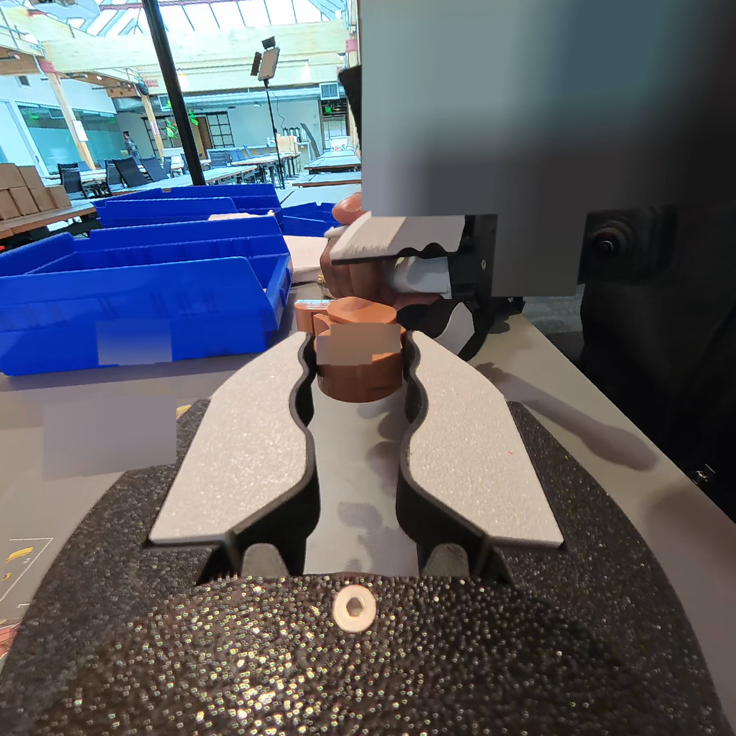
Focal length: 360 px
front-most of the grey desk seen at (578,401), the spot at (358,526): the spot at (358,526)
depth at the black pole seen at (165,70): 119 centimeters
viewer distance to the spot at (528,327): 39 centimeters
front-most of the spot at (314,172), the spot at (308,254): the spot at (308,254)
